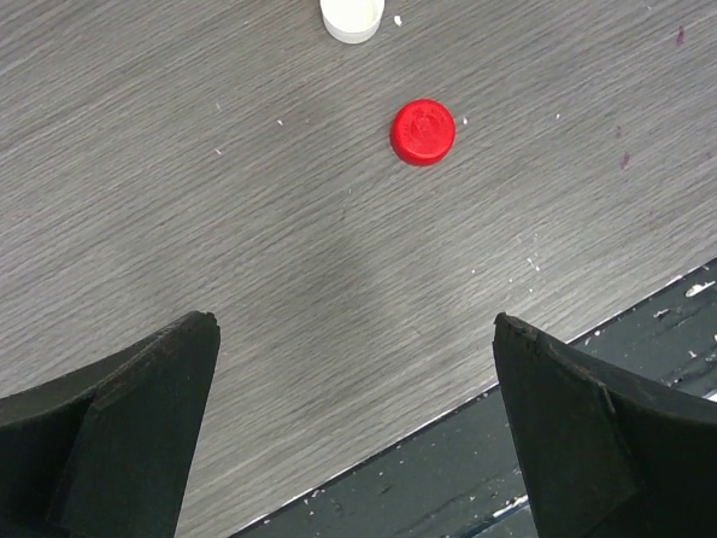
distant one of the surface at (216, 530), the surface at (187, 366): The surface at (216, 530).
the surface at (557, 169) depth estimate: 24.4 centimeters.
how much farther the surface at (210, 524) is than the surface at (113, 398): 15.1 centimeters.
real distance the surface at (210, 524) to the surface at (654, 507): 22.9 centimeters.
